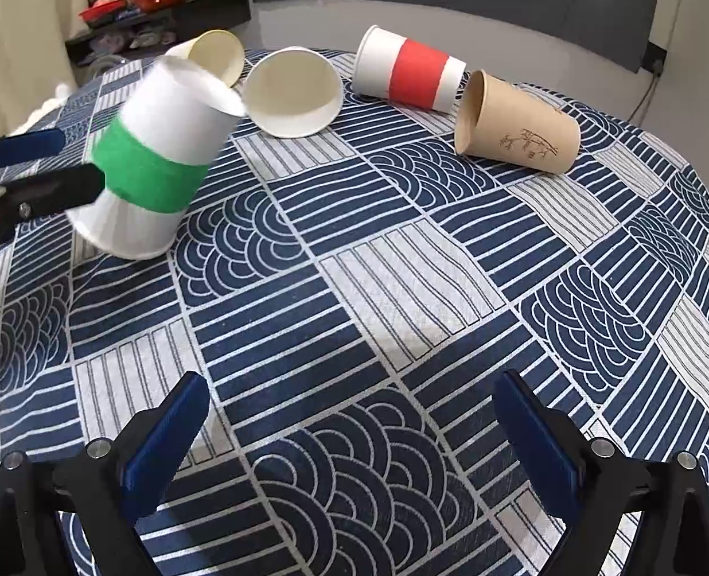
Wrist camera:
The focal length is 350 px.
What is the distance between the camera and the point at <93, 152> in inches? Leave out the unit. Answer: 5.2
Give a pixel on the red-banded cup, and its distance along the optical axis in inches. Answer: <407, 68>, 10.0 inches
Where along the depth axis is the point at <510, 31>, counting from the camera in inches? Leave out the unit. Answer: 26.6
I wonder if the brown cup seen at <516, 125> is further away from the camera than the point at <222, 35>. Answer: No
